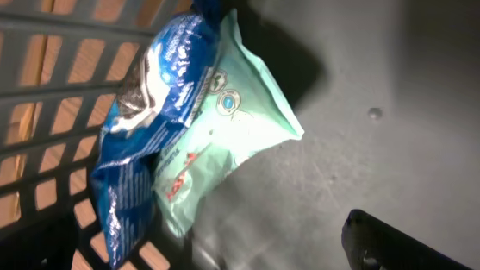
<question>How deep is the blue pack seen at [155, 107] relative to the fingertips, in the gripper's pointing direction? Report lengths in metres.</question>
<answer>0.07 m.</answer>
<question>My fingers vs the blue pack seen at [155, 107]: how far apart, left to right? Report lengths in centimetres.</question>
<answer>Left: 3 cm.</answer>
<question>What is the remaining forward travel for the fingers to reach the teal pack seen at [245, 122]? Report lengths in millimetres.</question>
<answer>56 mm.</answer>
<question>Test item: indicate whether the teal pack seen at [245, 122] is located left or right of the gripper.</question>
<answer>Right.</answer>
